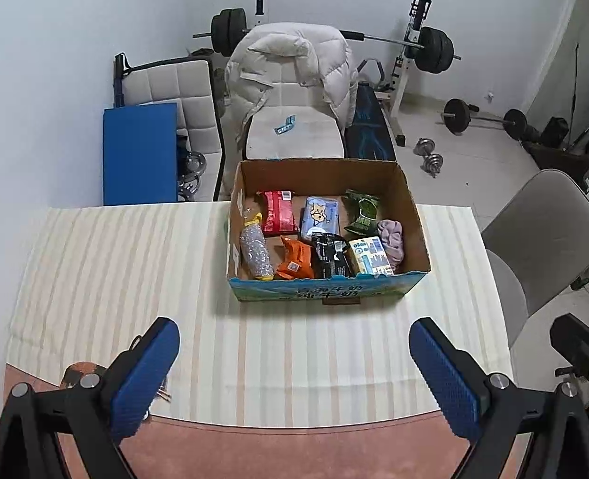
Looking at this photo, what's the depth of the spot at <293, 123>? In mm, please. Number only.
1139
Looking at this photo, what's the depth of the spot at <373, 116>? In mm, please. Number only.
1528
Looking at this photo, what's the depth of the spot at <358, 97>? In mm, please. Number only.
1599
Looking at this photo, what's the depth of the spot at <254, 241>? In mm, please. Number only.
490
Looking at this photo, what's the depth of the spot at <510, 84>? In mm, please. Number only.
1603
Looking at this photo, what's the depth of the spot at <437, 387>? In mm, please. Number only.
82
